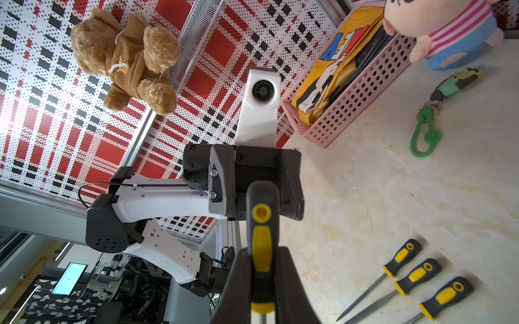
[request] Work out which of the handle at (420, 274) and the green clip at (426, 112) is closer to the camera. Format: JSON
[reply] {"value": "handle"}
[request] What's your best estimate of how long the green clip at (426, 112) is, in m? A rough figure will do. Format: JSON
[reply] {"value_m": 0.08}
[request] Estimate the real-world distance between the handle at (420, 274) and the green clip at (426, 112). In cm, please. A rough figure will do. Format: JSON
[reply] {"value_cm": 24}
